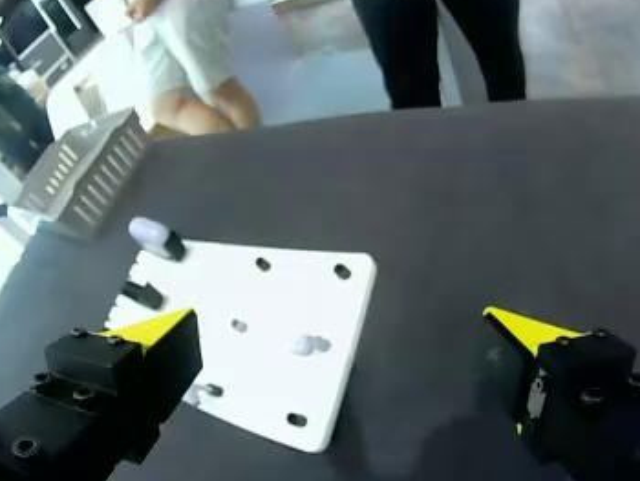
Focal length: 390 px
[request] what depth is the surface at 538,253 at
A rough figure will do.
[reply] 10 inches
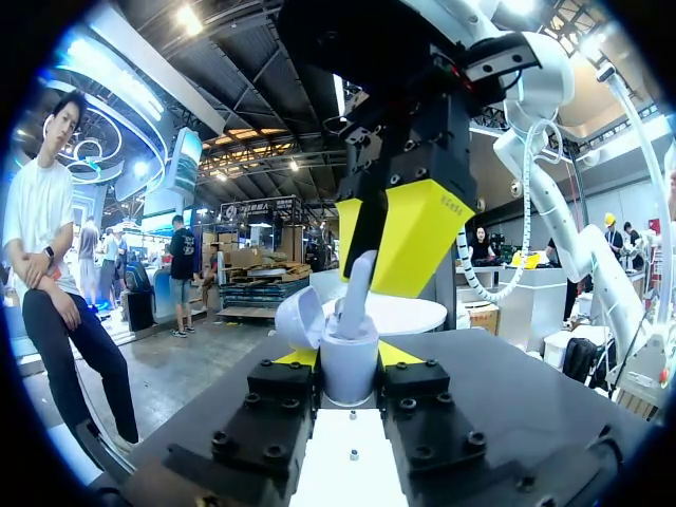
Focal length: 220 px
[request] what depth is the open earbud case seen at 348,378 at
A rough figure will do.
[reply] 3 inches
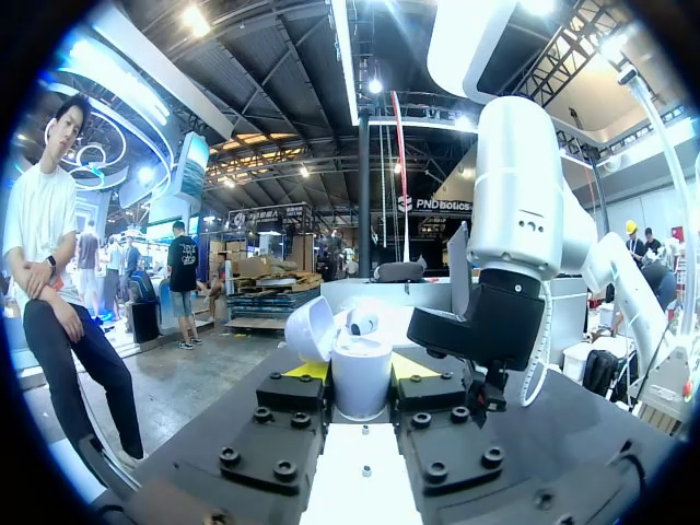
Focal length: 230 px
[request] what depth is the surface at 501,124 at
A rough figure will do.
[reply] 6 inches
